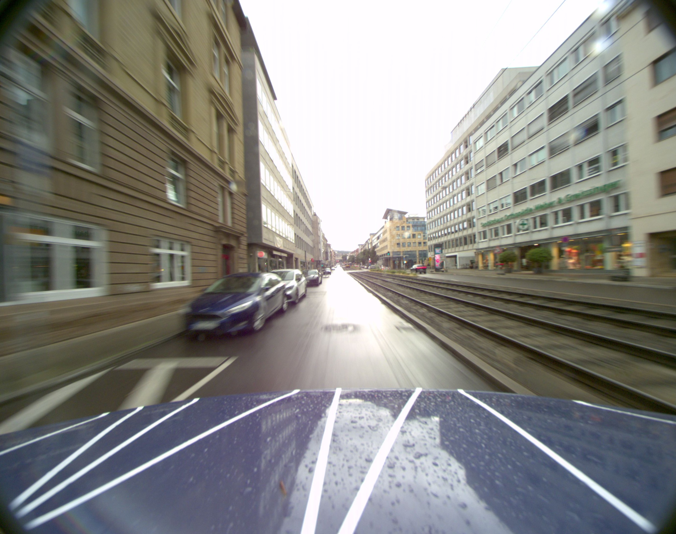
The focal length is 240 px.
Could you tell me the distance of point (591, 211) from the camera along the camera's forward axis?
19.4 meters

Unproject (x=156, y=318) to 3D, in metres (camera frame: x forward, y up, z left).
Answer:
(7.71, -1.58, 5.92)

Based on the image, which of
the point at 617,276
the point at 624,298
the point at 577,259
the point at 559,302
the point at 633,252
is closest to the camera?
the point at 559,302

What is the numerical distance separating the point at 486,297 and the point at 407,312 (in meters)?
5.62

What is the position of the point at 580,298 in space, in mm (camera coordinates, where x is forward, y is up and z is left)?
(10001, -1214, -10158)

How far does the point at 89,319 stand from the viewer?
18.6 feet

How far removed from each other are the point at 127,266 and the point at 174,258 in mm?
2144

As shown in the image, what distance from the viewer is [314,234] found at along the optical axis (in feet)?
192

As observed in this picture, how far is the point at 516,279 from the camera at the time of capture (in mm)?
20603

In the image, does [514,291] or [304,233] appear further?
[304,233]

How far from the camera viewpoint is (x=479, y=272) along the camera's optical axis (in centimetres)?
3267

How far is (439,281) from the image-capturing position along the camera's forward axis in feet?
68.2

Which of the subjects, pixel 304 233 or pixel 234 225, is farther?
pixel 304 233

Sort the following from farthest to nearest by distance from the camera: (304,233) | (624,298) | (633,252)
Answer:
(304,233) > (633,252) > (624,298)

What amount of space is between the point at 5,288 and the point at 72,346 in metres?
1.61

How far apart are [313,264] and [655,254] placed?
1869 inches

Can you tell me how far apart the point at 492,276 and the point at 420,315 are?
2134 cm

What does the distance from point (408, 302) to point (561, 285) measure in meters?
11.7

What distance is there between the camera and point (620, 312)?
698 centimetres

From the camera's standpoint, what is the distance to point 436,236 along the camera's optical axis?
2622 inches

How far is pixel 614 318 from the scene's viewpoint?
640 centimetres

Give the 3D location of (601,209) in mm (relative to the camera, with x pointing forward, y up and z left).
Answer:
(19076, 4848, -21042)

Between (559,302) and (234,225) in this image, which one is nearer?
(559,302)
